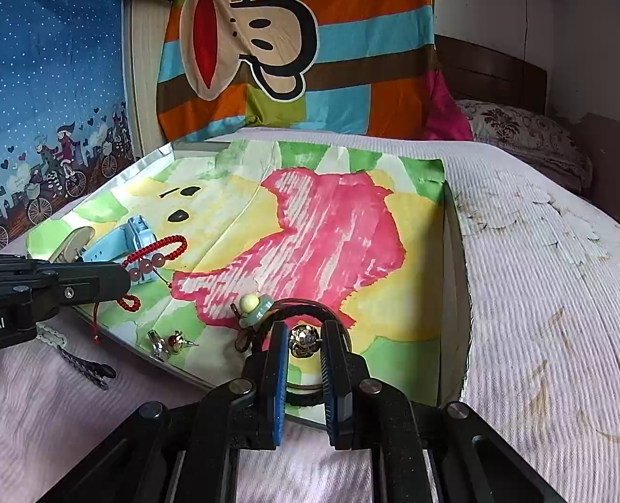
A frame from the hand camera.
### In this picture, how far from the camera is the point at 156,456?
49mm

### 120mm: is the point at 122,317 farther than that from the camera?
Yes

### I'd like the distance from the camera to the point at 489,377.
128mm

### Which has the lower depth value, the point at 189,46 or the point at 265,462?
The point at 265,462

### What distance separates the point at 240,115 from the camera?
1073mm

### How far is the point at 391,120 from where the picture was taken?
1080mm

